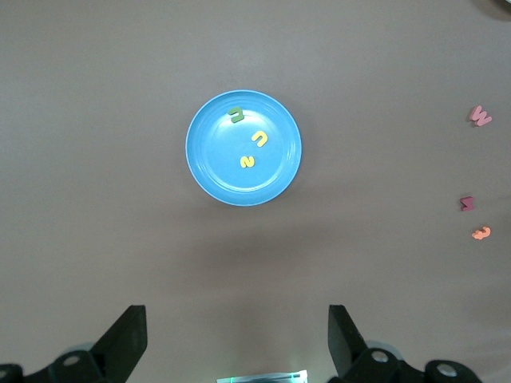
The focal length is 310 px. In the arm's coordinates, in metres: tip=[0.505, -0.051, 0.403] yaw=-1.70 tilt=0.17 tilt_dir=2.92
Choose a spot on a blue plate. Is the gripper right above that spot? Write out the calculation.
Blue plate: pixel (243, 143)
Where the gripper would land: (255, 173)
Offset right in the picture ≈ -0.019 m
Offset up in the picture ≈ 0.054 m
Picture right, in the arm's axes = (cos(yaw), sin(yaw)) = (cos(-1.70), sin(-1.70)) = (-0.129, -0.992)
Picture up, in the arm's axes = (-sin(yaw), cos(yaw)) = (0.992, -0.129)
Move = offset right × picture right + offset up × picture up = -0.019 × (-0.129, -0.992) + 0.054 × (0.992, -0.129) = (0.056, 0.012) m
Target = tip + move = (0.505, -0.051) + (0.056, 0.012) = (0.561, -0.039) m
Distance to move = √(0.056² + 0.012²) = 0.057 m
Lined up (within 0.02 m)? 0.057 ≥ 0.02, so no
